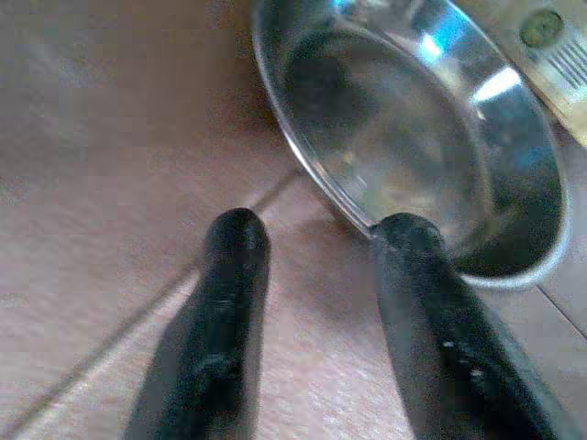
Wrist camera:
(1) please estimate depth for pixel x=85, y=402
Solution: 0.080 meters.
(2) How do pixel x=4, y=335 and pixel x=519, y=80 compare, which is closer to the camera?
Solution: Pixel x=4, y=335.
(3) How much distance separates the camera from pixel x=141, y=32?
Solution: 0.122 meters.
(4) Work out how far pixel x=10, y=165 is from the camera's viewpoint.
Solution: 0.091 meters.
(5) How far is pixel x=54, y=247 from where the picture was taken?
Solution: 0.089 meters.
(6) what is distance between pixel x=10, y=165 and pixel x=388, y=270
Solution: 0.095 meters.
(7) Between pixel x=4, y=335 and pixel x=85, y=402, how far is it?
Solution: 0.022 meters.
